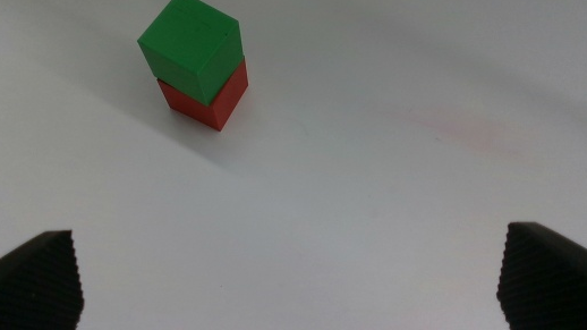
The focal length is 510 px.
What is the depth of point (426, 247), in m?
0.392
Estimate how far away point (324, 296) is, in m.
0.380
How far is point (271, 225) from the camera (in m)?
0.400
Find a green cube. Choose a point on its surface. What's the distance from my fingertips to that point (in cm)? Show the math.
Where the fingertips would meet: pixel (303, 261), depth: about 11.9 cm
Green cube: pixel (189, 42), depth: about 33.9 cm
Forward = object depth - fingertip depth = 33.9 - 11.9 = 22.0 cm
Right of the fingertips: about -6.3 cm
Down from the fingertips: about -8.6 cm
Total distance = sqrt(forward^2 + right^2 + down^2) = sqrt(22.0^2 + (-6.3)^2 + (-8.6)^2) = 24.4 cm
